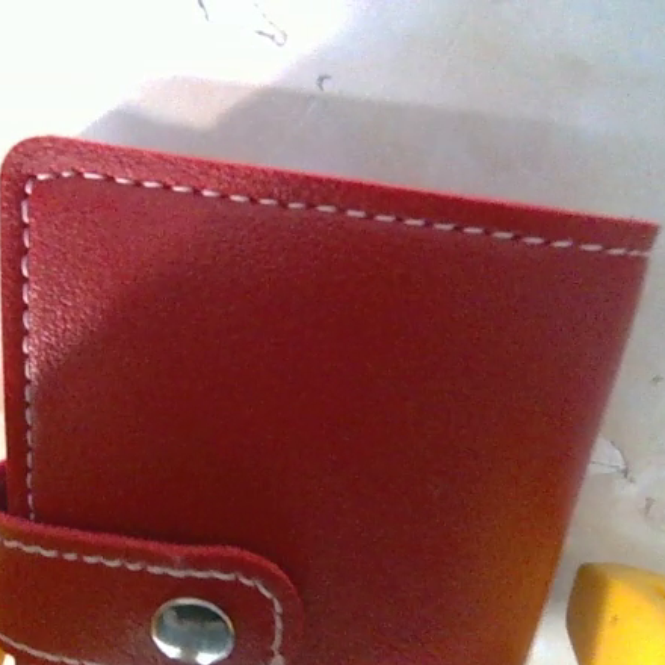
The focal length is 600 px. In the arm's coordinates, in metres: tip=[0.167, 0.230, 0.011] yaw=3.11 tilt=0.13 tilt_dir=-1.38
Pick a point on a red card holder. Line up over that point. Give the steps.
Red card holder: at (307, 399)
Spot straight below the gripper: (292, 593)
Error right in the image ~ 0.002 m
Error up in the image ~ 0.039 m
Image right, in the arm's axes = (cos(yaw), sin(yaw)) = (cos(3.11), sin(3.11)) = (-1.000, 0.032)
Image up, in the arm's axes = (-sin(yaw), cos(yaw)) = (-0.032, -1.000)
Move = error right * image right + error up * image up = 0.002 * (-1.000, 0.032) + 0.039 * (-0.032, -1.000) = (-0.003, -0.039) m
Goal = tip + move = (0.167, 0.230) + (-0.003, -0.039) = (0.164, 0.191) m
Length of the move = sqrt((-0.003)**2 + (-0.039)**2) = 0.039 m
Lined up to begin with (within 0.02 m)? 0.039 >= 0.02, so no
